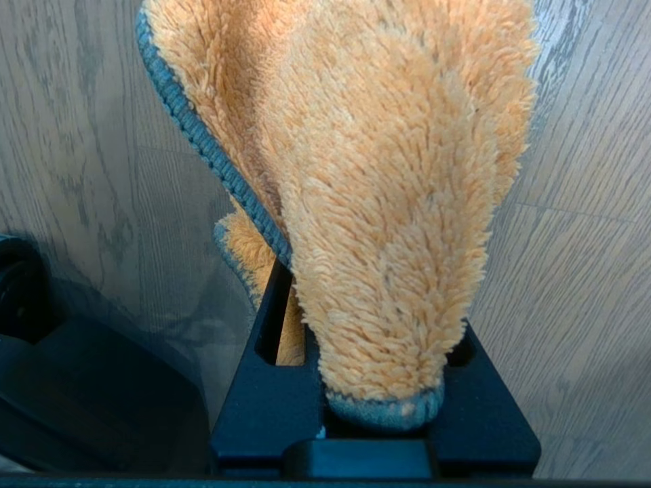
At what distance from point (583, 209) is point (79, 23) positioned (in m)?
0.479

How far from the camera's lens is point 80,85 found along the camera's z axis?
0.388 meters

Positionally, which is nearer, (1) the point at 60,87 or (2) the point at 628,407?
(1) the point at 60,87

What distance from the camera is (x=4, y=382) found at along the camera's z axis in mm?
316

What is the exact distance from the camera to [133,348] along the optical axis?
494mm

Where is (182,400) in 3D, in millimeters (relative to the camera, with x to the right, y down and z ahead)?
(-164, 178, 488)

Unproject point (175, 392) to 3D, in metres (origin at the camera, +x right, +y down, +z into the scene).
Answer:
(-0.172, 0.170, 0.490)

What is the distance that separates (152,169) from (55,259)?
0.549ft

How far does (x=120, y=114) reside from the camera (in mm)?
399

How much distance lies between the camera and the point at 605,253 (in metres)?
0.421

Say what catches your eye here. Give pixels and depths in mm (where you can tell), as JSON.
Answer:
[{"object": "fluffy orange cloth", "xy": [380, 190]}, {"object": "dark base housing", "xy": [48, 400], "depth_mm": 337}, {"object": "floor", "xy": [624, 237], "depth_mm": 414}]

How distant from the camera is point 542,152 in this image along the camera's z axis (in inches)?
15.08

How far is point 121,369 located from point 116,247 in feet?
0.427

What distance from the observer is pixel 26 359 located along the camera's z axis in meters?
0.348

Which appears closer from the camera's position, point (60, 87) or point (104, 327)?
point (60, 87)

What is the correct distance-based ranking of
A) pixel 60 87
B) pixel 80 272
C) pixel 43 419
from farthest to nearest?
pixel 80 272 > pixel 60 87 > pixel 43 419

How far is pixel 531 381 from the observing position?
1.617ft

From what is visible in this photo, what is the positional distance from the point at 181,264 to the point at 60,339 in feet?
0.458
